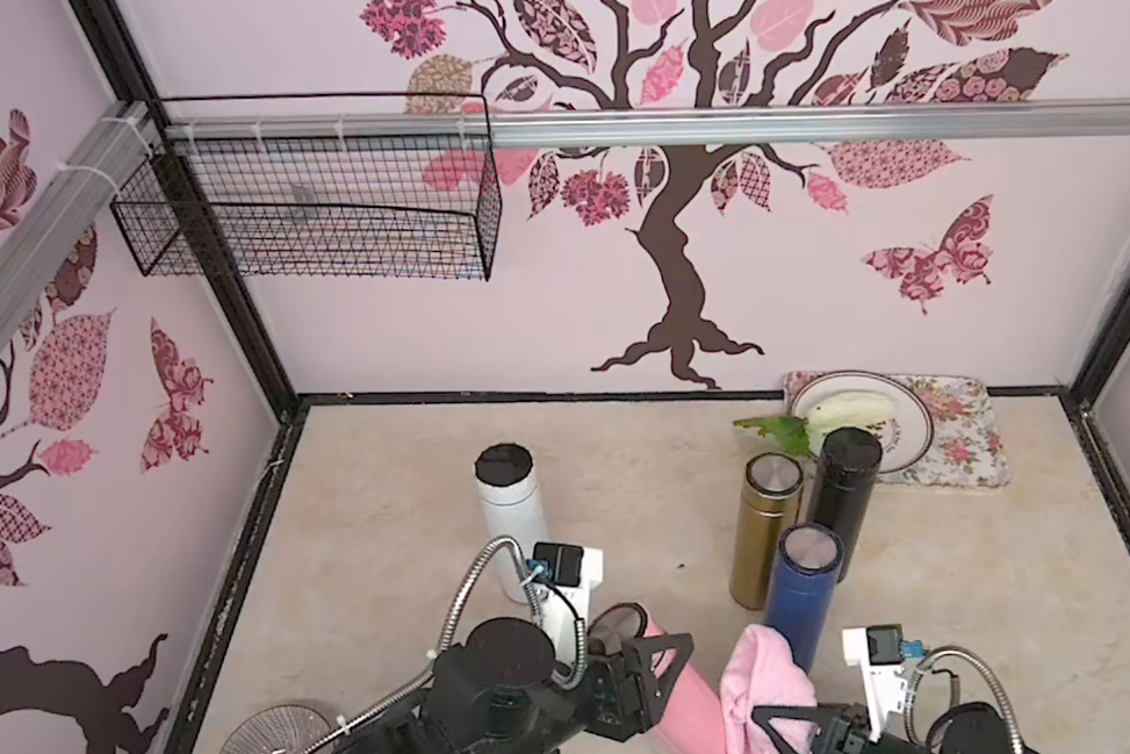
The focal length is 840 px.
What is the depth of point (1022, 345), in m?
1.26
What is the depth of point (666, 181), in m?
1.03
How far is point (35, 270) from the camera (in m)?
0.72
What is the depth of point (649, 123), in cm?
95.1
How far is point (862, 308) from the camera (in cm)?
117.5
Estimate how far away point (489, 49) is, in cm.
89.4
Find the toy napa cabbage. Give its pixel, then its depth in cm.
(829, 411), 115.5 cm
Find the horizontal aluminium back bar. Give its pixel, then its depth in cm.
(178, 120), 93.0 cm
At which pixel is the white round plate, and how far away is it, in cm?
(872, 401), 116.8 cm
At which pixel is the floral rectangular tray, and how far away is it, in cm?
(967, 450), 117.5 cm
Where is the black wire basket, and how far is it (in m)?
(186, 207), 0.980 m
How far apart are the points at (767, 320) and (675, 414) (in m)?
0.19
